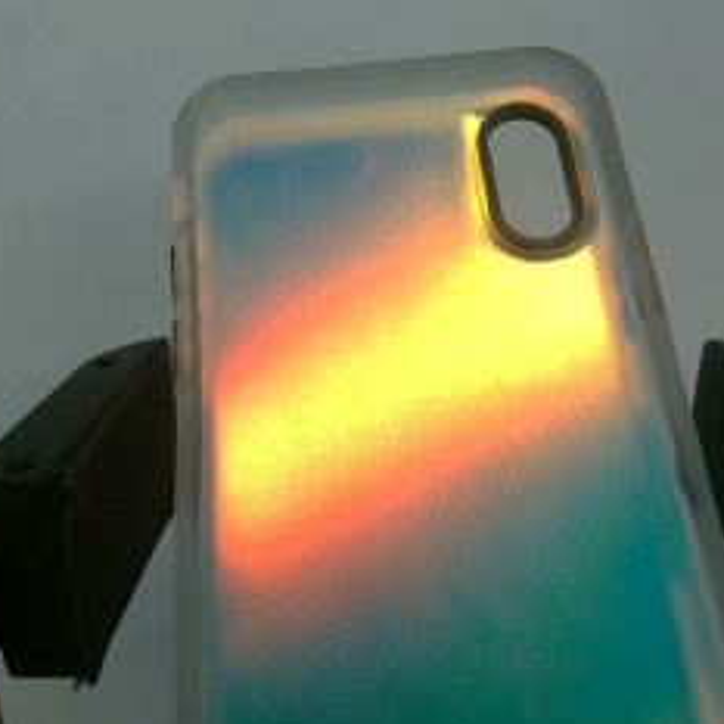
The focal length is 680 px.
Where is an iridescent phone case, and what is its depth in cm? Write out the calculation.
Pixel: (436, 417)
Edges: (179, 398), (685, 394)
Size in the image = sqrt((685 - 179)^2 + (398 - 394)^2) = 506 px
True size: about 6.5 cm
Distance from the camera = focal length * true size / size in the image = 680 * 6.5 / 506 = 8.7 cm
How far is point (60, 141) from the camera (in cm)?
18.5
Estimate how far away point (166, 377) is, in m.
0.09
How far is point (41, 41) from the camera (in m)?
0.20
